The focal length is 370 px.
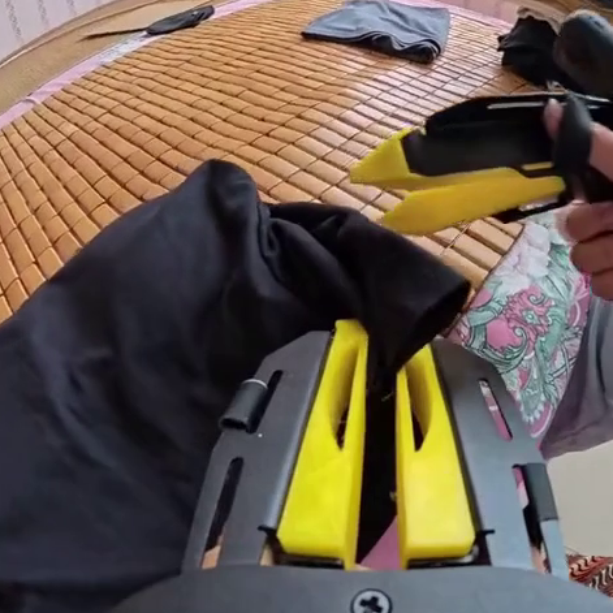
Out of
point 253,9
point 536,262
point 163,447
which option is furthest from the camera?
point 253,9

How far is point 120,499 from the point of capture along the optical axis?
20.3 centimetres

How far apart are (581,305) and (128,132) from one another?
0.60 m

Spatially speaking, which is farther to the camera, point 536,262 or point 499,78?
point 499,78

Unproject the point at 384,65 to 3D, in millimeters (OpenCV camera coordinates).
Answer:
(109, -394, 515)

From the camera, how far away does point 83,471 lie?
20.9 cm

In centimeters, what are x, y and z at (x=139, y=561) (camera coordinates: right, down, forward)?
(-10.9, 15.0, 18.2)

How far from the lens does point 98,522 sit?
19.4 cm

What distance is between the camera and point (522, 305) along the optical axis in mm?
265

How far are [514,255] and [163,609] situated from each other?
33.9 cm

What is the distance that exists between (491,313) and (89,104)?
715 millimetres

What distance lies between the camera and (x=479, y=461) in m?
0.07

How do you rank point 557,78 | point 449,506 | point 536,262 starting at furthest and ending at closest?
point 557,78
point 536,262
point 449,506

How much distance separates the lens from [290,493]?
0.223 feet

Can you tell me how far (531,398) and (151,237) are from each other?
1.015 feet

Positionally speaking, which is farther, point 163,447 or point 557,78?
point 557,78

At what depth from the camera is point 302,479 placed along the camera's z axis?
0.231ft

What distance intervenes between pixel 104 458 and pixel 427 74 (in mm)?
625

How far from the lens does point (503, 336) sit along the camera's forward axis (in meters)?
0.25

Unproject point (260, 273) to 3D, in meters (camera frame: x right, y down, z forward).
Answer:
(-0.029, -0.021, 0.235)

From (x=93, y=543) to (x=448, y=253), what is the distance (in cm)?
34.2

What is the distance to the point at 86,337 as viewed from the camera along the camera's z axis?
24.4 centimetres
